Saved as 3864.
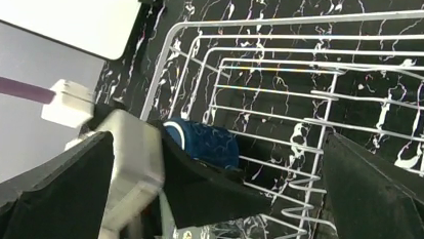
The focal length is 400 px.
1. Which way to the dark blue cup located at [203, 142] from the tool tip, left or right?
I'm going with left.
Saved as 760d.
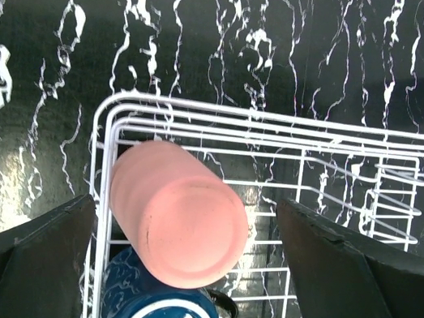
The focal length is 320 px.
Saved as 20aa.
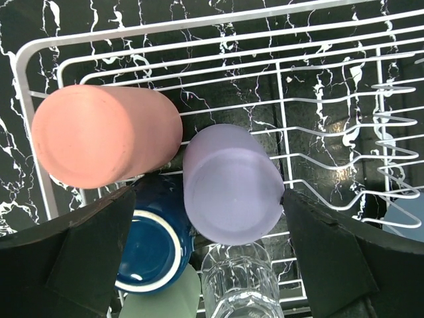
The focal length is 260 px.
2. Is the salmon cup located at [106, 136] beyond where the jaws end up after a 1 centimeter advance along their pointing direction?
Yep.
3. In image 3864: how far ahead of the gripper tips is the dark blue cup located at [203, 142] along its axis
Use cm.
About 18.1 centimeters.
